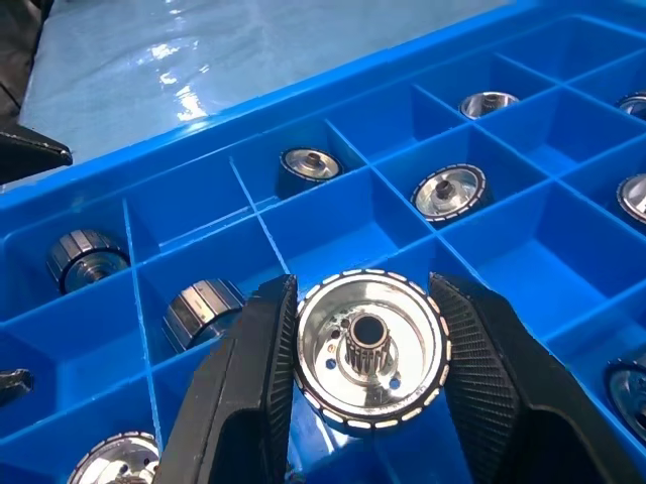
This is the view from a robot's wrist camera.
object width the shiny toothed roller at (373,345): 3.5 centimeters.
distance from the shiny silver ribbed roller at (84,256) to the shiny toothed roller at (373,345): 15.1 centimeters.
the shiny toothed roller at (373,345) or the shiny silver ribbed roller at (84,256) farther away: The shiny silver ribbed roller.
